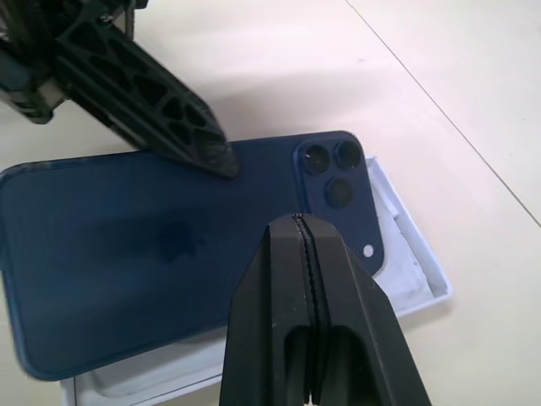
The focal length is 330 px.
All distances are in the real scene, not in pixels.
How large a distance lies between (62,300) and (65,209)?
0.096ft

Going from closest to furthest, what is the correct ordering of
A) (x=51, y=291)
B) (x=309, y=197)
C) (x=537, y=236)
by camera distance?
(x=51, y=291)
(x=309, y=197)
(x=537, y=236)

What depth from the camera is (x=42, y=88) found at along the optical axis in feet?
0.365

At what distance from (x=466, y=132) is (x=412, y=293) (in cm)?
15.9

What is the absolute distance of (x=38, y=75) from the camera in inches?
4.20

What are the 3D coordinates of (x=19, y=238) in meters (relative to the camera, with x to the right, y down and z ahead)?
(-0.078, 0.011, 0.105)

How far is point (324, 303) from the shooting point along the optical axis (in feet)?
0.202

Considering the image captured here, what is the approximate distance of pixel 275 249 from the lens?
0.070 m

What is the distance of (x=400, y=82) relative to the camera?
0.935 feet

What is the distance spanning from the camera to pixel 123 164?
0.391 ft

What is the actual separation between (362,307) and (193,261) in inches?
2.82

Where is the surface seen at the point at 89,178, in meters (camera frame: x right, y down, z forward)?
(-0.060, -0.008, 0.112)

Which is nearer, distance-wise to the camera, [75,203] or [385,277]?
[75,203]

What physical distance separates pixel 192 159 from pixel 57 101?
0.054m

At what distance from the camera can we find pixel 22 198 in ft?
0.351

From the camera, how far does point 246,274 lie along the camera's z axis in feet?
0.227

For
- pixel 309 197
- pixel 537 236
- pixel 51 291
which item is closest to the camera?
pixel 51 291

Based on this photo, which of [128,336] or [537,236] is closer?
[128,336]

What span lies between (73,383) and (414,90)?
0.988ft

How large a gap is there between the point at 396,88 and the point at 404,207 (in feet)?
0.433

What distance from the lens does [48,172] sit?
10.9 cm

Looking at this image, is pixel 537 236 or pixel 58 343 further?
pixel 537 236

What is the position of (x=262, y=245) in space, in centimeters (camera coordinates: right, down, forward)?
(-0.1, 1.0, 7.4)
